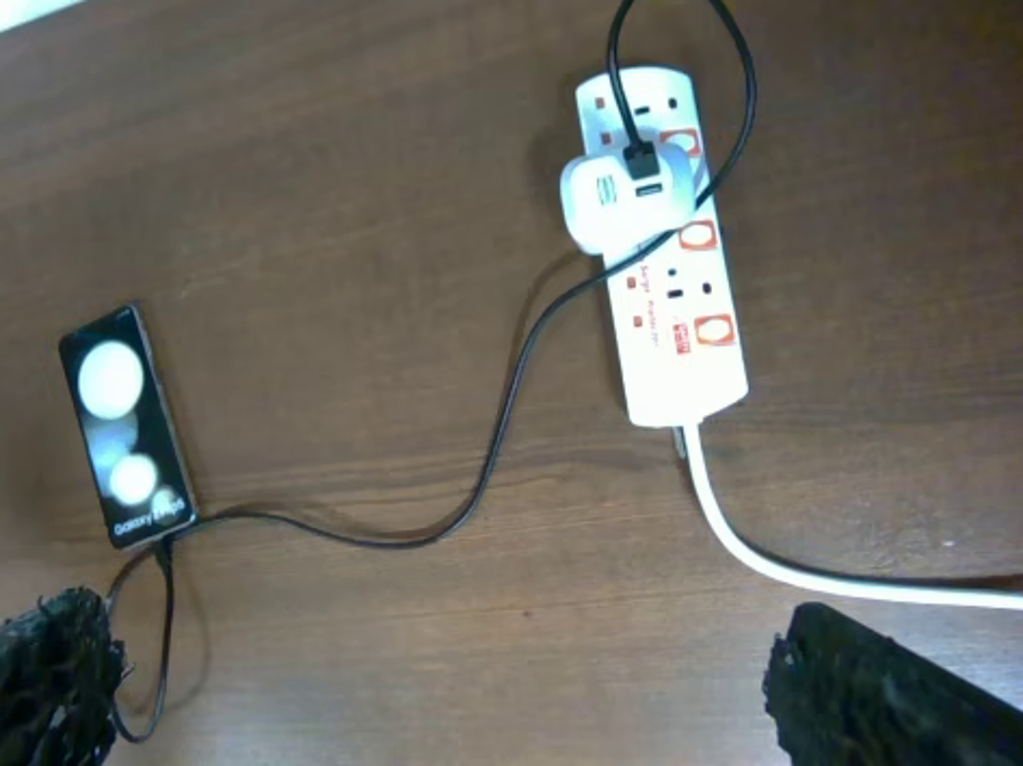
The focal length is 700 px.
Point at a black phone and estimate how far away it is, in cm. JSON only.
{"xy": [104, 351], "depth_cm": 50.6}
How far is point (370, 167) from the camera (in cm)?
47.5
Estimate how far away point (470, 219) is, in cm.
45.4
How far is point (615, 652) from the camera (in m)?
0.410
